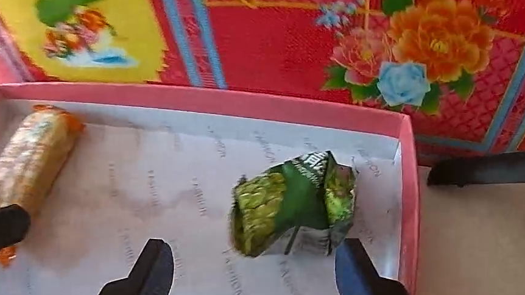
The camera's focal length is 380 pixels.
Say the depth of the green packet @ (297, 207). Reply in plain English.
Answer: Relative to the camera, the green packet @ (297, 207) sits at a depth of 13.7cm.
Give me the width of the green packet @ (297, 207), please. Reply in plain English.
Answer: To fit around the green packet @ (297, 207), the fingers should spread 4.6cm.
